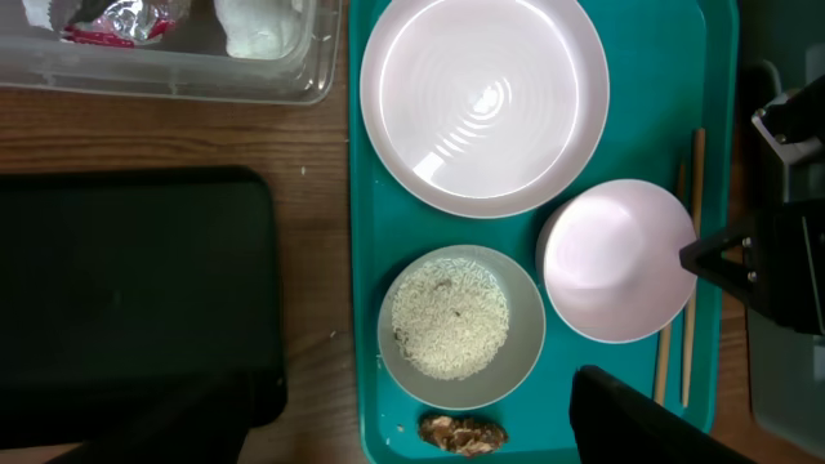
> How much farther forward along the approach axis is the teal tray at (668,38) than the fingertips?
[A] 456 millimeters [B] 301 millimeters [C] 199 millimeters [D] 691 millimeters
[B] 301 millimeters
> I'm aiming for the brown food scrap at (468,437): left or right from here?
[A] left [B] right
[B] right
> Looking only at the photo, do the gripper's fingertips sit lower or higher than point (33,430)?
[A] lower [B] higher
[B] higher
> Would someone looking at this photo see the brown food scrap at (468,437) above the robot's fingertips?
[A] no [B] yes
[A] no
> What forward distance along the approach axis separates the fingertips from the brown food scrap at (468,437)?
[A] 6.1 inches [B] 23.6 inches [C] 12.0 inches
[A] 6.1 inches
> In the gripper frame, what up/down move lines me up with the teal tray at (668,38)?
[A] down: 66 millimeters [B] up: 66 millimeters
[B] up: 66 millimeters
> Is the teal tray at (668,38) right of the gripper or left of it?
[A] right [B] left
[A] right
